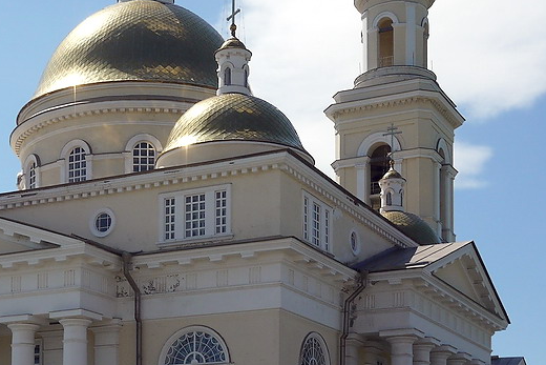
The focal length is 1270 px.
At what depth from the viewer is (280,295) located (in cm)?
2749

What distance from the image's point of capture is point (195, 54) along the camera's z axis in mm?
37616

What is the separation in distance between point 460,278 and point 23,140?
13571 mm

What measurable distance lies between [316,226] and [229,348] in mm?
4029

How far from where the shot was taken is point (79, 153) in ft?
119

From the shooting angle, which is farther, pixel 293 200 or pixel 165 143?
pixel 165 143

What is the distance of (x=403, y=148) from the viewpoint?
43377 millimetres

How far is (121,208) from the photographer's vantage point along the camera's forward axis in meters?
30.1

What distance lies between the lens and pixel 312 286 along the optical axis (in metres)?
29.2

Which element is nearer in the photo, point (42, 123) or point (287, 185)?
point (287, 185)

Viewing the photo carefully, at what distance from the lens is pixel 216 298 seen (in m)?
28.2

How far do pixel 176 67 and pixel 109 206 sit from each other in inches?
311

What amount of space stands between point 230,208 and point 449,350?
8174 mm

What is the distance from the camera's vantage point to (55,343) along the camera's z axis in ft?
97.8

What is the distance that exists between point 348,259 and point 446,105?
13861 mm

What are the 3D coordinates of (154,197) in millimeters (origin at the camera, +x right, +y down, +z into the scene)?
(-2748, 345, 29605)

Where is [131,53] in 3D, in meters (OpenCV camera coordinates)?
(-4.13, -3.78, 37.06)

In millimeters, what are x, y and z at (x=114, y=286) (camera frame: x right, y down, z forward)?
(-3625, 2390, 29179)

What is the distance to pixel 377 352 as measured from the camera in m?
32.6

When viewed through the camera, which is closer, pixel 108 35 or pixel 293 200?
pixel 293 200

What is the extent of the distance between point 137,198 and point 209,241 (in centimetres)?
227
